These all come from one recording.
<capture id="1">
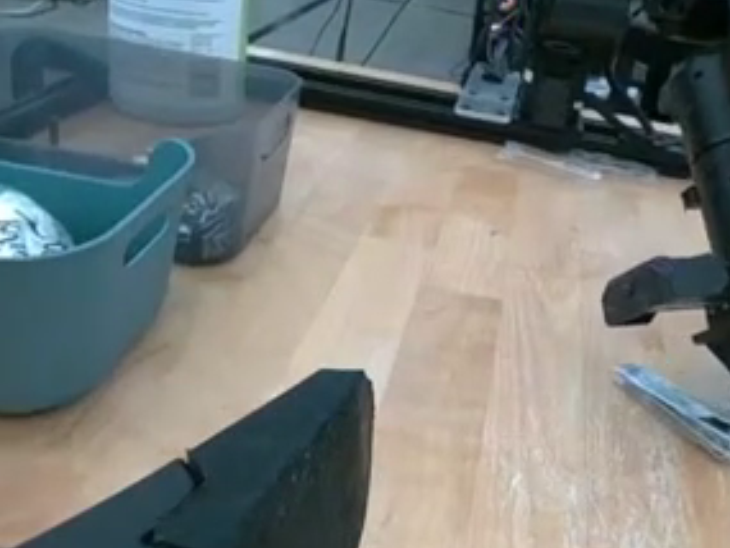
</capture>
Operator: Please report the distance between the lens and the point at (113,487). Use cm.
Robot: 32.3 cm
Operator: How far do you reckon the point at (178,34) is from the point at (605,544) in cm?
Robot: 48.8 cm
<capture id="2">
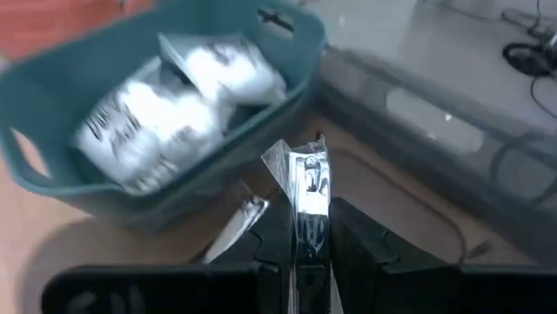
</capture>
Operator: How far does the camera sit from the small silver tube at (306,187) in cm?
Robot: 9.6 cm
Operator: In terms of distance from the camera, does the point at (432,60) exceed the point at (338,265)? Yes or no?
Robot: Yes
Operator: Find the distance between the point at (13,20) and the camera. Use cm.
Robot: 25.3 cm
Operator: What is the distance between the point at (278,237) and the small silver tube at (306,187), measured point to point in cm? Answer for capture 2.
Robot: 2.8 cm
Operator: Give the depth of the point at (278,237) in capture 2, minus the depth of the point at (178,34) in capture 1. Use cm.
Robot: -56.6 cm
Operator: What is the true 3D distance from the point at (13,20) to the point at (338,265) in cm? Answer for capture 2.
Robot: 34.6 cm
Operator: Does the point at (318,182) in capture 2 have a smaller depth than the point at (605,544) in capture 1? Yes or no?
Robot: Yes
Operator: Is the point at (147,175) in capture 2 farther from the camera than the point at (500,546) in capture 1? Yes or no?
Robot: No
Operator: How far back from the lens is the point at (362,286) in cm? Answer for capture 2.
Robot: 6.7 cm
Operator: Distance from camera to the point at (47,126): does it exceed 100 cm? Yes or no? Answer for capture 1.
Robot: No
